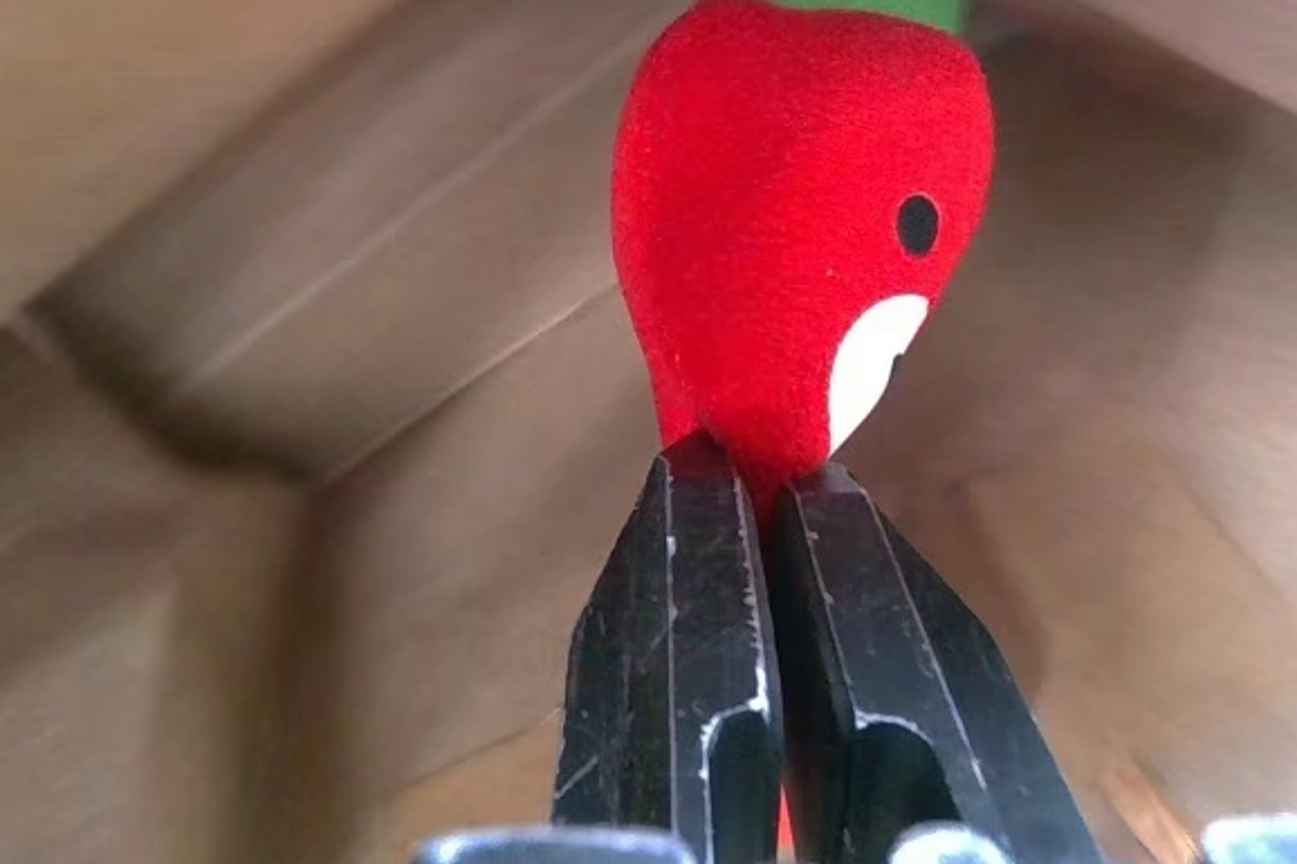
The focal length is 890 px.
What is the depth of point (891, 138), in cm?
9.1
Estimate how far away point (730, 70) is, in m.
0.092
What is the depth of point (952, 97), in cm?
9.5
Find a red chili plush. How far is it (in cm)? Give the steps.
Location: (804, 167)
Edge pixels: (660, 420), (880, 16)
Apparent span = √((880 − 660)² + (420 − 16)²) = 460 px
Actual span ≈ 5.0 cm
Distance from the camera = focal length × actual span / apparent span = 890 × 5.0 / 460 = 9.7 cm
